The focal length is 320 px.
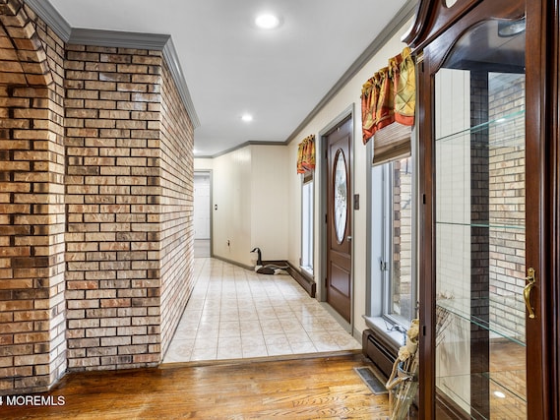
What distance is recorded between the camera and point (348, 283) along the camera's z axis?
3379 mm

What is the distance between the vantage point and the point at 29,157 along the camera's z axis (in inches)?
86.6

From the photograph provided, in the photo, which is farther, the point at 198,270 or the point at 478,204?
the point at 198,270

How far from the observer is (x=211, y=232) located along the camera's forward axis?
788 cm

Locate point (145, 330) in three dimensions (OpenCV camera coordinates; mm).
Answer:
(-1070, 961, 2550)

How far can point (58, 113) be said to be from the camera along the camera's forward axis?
236cm

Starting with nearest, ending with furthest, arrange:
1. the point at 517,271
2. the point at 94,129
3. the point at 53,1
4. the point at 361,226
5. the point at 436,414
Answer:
the point at 517,271
the point at 436,414
the point at 53,1
the point at 94,129
the point at 361,226

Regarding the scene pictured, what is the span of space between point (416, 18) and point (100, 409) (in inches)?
108

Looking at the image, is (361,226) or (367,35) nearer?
(367,35)

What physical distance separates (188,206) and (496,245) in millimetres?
3943

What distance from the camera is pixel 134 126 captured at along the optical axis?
253cm

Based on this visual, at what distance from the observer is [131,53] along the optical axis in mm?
2515

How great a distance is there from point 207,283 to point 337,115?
3380 mm

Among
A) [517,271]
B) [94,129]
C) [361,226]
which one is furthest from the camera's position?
[361,226]

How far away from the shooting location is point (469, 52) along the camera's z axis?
115 centimetres

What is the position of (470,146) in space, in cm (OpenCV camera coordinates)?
(73, -25, 123)

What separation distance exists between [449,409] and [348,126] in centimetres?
269

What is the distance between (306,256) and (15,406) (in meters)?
3.99

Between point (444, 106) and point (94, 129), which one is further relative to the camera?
point (94, 129)

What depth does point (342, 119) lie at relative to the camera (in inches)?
132

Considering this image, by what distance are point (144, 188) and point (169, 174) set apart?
0.54 meters

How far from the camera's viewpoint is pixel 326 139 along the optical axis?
4.19 metres

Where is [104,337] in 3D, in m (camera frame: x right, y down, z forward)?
(-1.36, 0.99, 2.49)
